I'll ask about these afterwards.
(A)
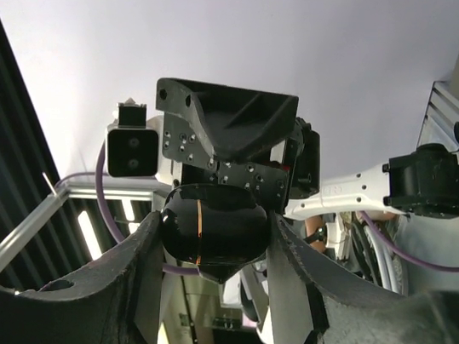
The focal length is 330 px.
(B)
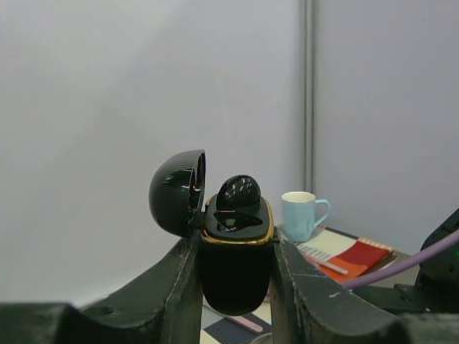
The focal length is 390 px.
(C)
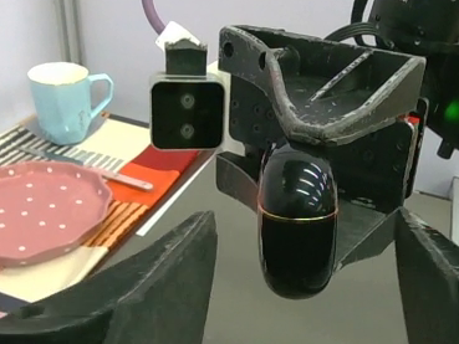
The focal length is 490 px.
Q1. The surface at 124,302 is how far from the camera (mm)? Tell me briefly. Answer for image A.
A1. Roughly 74 millimetres from the viewpoint.

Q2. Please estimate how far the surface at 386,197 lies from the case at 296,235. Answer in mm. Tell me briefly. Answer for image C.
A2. 100 millimetres or so.

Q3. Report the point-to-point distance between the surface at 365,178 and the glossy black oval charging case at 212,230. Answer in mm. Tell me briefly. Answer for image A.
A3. About 393 millimetres.

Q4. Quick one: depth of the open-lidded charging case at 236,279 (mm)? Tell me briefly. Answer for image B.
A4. It's about 124 millimetres away.

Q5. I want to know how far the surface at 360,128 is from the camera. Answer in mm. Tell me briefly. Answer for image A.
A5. It's 745 millimetres away.

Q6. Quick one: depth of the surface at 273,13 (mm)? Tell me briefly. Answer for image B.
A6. 971 millimetres.

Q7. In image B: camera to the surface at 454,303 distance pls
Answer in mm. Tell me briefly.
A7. Depth: 297 millimetres.

